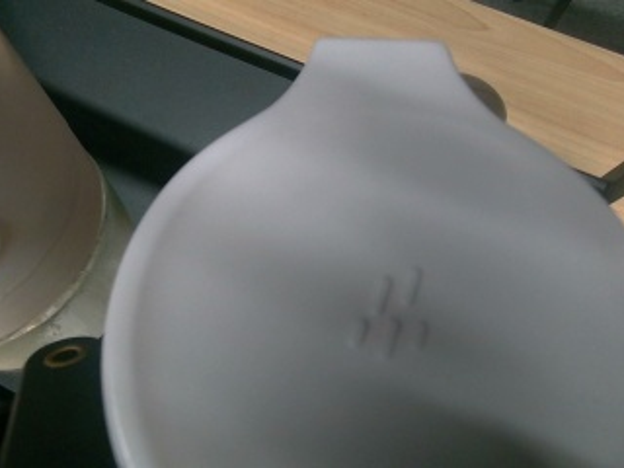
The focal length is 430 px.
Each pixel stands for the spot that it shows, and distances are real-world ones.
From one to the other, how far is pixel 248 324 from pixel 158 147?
18.5cm

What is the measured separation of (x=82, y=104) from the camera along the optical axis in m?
0.23

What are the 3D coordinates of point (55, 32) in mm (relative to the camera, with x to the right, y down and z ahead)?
(-151, -119, 245)

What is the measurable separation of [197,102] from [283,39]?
0.234 ft

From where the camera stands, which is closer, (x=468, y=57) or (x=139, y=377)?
(x=139, y=377)

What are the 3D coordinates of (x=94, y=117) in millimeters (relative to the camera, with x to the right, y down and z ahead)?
(-118, -63, 226)

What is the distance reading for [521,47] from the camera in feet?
0.91

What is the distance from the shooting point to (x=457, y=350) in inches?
2.42

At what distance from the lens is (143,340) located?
6.2 centimetres

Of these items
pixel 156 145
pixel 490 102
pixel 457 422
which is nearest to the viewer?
pixel 457 422

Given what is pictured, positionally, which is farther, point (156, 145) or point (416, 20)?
point (416, 20)

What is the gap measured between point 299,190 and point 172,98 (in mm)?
191

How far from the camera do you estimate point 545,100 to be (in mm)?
262

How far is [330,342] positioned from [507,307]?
0.089 ft

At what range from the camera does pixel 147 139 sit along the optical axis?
224 millimetres

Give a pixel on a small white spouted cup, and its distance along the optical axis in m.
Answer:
[389, 293], 0.065 m

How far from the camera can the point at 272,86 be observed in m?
0.24

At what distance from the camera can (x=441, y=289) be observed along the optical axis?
6.5 cm
